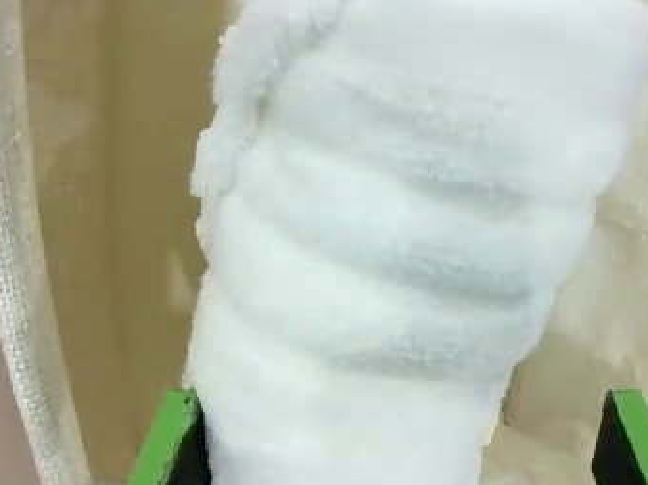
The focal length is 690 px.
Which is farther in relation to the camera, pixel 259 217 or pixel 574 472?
pixel 574 472

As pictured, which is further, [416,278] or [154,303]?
[154,303]

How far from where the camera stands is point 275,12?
100 mm

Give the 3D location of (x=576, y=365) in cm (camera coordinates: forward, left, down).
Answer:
(29.6, -11.2, 5.6)

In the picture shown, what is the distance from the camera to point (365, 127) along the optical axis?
0.099 meters

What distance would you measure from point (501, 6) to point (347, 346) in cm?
5.7

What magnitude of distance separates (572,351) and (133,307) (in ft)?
0.618

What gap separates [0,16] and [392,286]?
8.0 cm

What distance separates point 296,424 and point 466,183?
5.0 cm

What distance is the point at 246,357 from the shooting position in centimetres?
11.8

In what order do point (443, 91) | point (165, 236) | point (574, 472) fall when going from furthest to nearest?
point (574, 472)
point (165, 236)
point (443, 91)

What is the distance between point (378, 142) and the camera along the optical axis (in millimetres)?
100

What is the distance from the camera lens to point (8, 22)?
108mm

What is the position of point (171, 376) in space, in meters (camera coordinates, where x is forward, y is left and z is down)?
(0.270, 0.061, 0.053)

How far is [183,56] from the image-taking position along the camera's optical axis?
0.746 ft

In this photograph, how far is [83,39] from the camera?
0.635ft

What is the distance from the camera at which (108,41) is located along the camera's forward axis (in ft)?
0.701

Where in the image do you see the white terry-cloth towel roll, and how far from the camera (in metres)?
(413, 267), 0.106 metres
